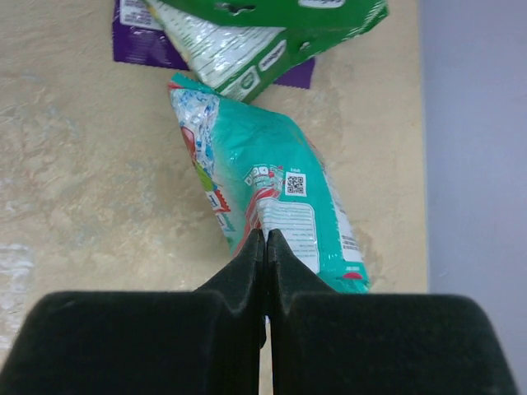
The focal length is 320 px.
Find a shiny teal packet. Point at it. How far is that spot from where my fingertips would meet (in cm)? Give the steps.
Where the fingertips would meet: pixel (266, 236), depth ≈ 15.0 cm
Shiny teal packet: pixel (280, 189), depth ≈ 14.9 cm
Forward = object depth - fingertip depth = 14.9 - 15.0 = -0.1 cm
Right of the fingertips ≈ 0.6 cm
Down from the fingertips ≈ -2.1 cm
Distance = sqrt(forward^2 + right^2 + down^2) = sqrt((-0.1)^2 + 0.6^2 + (-2.1)^2) = 2.2 cm
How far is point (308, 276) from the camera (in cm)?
9.0
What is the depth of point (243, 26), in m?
0.162
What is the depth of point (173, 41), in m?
0.169
